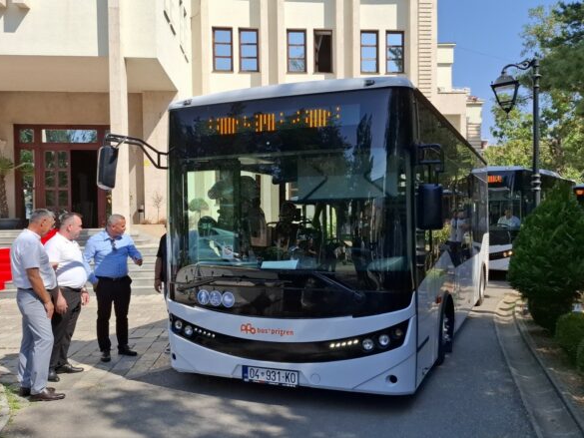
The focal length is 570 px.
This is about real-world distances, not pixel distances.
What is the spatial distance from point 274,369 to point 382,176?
2094 mm

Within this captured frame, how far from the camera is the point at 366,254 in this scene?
5188 millimetres

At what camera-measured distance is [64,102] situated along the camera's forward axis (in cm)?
2002

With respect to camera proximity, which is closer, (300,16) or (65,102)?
(65,102)

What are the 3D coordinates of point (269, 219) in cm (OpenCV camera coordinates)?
(-23, 1, 564)

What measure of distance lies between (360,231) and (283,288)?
91 cm

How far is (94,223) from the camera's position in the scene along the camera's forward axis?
21.2m

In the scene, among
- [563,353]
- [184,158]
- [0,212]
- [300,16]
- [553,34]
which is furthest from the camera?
[553,34]

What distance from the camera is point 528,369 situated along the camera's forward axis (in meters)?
6.97

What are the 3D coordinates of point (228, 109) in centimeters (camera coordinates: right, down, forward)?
(-66, -113, 592)

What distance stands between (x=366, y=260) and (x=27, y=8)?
1404 cm

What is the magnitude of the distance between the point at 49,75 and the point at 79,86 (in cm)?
152

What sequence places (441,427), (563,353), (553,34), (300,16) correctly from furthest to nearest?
(553,34)
(300,16)
(563,353)
(441,427)

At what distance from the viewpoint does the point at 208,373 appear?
5.82 meters

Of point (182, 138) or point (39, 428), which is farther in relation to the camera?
point (182, 138)

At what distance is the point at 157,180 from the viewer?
1984 centimetres

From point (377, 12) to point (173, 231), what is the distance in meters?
21.7

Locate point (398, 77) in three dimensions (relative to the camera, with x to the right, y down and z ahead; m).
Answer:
(1.00, -1.32, 5.31)

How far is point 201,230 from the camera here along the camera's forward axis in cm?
596

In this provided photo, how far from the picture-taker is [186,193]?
6.06 m

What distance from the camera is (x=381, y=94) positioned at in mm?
5243

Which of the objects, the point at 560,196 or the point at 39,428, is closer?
the point at 39,428

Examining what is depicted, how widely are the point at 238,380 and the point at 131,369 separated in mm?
1515
